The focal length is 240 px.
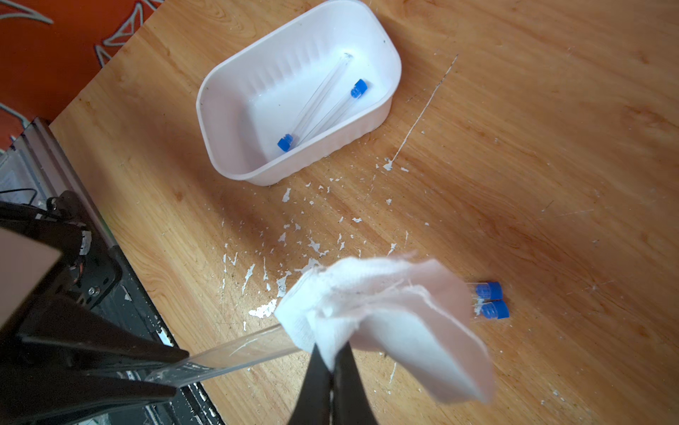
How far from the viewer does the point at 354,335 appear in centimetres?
8.1

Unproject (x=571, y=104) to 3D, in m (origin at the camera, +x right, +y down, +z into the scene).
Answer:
(0.280, -0.111, 0.278)

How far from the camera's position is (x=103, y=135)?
1.414 ft

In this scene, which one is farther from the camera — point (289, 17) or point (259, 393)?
point (289, 17)

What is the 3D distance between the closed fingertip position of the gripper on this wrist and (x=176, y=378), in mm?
130

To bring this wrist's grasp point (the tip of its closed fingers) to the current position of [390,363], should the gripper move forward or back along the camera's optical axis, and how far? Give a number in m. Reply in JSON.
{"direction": "forward", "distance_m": 0.161}

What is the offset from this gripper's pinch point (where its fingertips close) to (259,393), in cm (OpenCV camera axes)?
(-8.6, 15.2, 18.2)

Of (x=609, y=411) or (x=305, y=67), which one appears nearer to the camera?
(x=609, y=411)

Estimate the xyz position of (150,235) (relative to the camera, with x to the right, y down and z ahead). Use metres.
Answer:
(-0.274, 0.040, 0.360)

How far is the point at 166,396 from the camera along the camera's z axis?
14.2cm

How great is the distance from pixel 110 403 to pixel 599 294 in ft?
1.298

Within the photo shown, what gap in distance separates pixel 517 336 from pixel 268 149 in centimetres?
35.8

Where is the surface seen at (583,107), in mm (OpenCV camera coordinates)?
(291, -106, 274)

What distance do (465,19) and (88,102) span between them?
2.210 feet

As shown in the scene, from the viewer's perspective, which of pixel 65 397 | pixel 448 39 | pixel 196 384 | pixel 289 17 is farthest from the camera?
pixel 289 17

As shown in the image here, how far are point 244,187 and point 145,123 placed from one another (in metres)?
0.239

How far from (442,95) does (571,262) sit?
0.225 m

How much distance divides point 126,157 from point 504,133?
1.879 feet

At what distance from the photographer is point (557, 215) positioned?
0.255 meters

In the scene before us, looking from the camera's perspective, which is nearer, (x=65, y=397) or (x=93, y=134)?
(x=65, y=397)

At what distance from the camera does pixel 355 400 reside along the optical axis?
6.3 cm

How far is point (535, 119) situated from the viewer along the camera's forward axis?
0.926ft

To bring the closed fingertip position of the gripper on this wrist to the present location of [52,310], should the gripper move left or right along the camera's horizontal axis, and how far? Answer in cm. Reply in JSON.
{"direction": "left", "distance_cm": 14.2}

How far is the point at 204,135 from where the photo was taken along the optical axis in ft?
0.966

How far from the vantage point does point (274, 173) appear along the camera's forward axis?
29.2 cm

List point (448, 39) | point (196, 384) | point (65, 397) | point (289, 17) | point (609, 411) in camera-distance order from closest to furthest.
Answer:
1. point (65, 397)
2. point (609, 411)
3. point (196, 384)
4. point (448, 39)
5. point (289, 17)

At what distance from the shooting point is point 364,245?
0.290 meters
